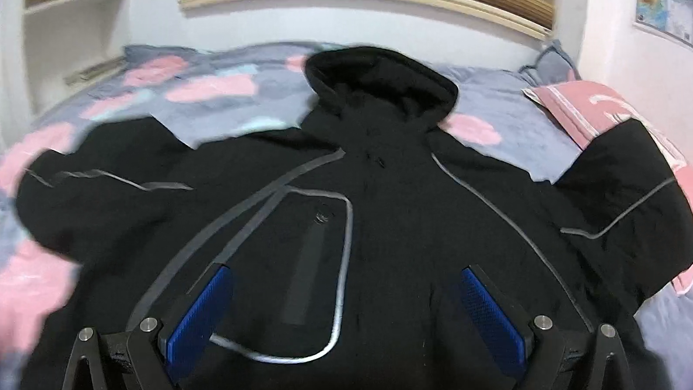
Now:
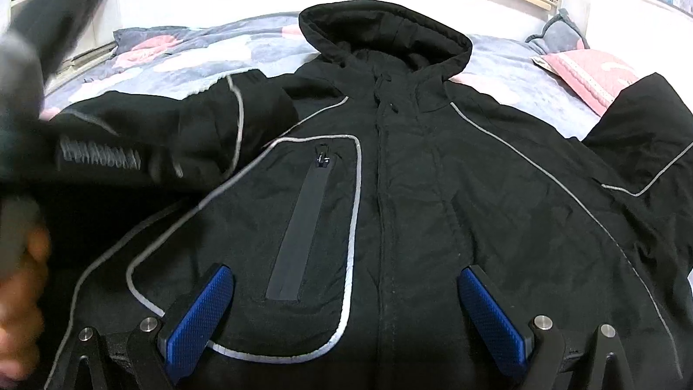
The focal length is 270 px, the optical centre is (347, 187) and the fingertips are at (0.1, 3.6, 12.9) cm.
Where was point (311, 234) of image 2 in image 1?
[312, 278]
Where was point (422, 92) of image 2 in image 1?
[408, 146]
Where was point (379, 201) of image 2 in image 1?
[364, 255]
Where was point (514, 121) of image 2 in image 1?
[490, 170]
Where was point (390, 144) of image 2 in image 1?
[378, 200]
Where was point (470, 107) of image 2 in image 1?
[451, 159]
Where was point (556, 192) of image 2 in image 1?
[515, 239]
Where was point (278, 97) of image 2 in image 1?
[284, 150]
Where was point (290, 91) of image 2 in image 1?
[295, 143]
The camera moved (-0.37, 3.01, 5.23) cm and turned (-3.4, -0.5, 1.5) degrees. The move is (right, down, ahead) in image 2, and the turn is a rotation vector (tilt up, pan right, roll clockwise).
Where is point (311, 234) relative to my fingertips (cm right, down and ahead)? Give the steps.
In image 1: (312, 278)
Lens distortion: too large to triangulate
Depth by eye ~ 13.5 cm
Right of the camera = (x - centre x) * depth / focal length = (311 - 347) * 13.5 / 270 = -1.8 cm
Down from the camera = (y - centre y) * depth / focal length = (234 - 187) * 13.5 / 270 = 2.4 cm
From the fingertips = (right, down, depth) - fingertips = (-1.8, 2.4, 13.5) - (0.1, 3.6, 12.9) = (-1.9, -1.2, 0.6) cm
Between the fingers? maybe
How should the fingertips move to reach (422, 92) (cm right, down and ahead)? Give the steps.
In image 1: (408, 146)
Lens distortion: too large to triangulate
Depth by eye ~ 28.4 cm
Right of the camera ~ 8.5 cm
Down from the camera ~ -10.8 cm
From the fingertips = (right, down, depth) - fingertips = (8.5, -10.8, 28.4) - (0.1, 3.6, 12.9) = (8.4, -14.4, 15.5) cm
Between the fingers? no
